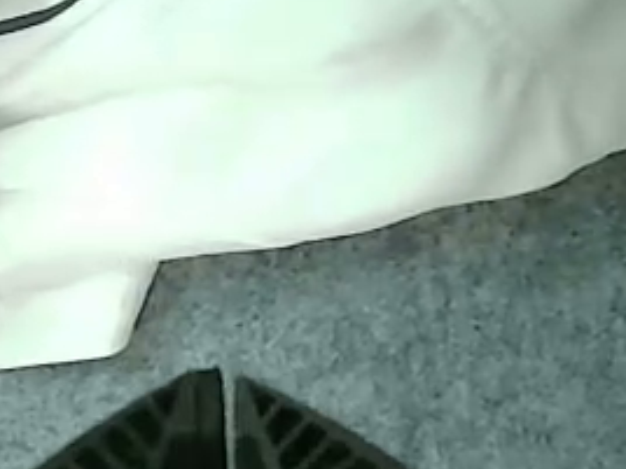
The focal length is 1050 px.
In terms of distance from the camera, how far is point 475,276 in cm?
21.2

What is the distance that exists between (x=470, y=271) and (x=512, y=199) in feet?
0.055

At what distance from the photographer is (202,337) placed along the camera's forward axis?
0.741 feet

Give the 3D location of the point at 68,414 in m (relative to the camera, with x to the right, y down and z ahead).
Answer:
(-0.055, 0.040, 0.236)

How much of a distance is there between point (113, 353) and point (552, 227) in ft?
0.313

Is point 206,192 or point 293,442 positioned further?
point 206,192

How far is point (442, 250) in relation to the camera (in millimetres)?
212

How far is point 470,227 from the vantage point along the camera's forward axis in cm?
21.0

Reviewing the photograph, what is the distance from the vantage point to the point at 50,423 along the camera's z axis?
0.238 m

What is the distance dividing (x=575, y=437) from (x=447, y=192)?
0.059 m

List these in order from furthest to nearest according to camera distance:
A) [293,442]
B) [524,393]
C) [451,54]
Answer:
1. [524,393]
2. [451,54]
3. [293,442]

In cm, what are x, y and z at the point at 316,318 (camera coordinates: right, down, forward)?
(0.1, 1.8, 22.0)

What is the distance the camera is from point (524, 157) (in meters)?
0.191

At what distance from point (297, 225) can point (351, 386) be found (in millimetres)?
41

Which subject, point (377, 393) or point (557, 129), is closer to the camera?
point (557, 129)

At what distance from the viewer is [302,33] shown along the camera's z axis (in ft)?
0.644

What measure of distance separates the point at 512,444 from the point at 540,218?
1.84 inches

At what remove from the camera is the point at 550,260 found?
0.683 feet

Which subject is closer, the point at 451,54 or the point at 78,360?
the point at 451,54

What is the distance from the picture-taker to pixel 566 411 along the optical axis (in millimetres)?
212

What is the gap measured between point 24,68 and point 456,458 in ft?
0.391

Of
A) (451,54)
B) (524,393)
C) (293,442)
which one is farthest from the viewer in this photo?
(524,393)

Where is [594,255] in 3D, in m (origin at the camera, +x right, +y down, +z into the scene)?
(0.055, 0.004, 0.206)
